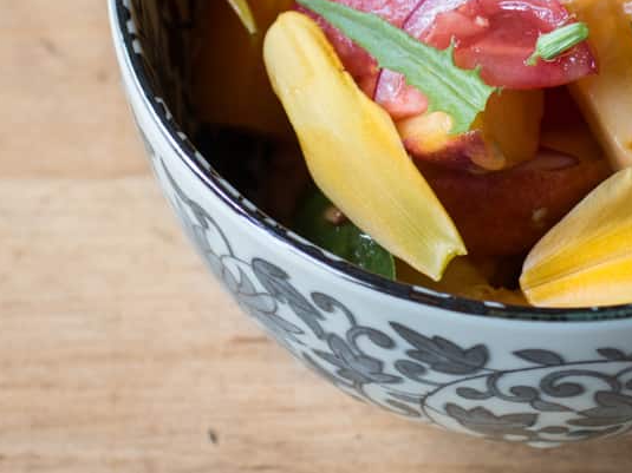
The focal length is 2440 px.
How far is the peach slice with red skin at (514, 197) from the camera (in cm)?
38.4
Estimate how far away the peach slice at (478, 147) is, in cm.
37.8
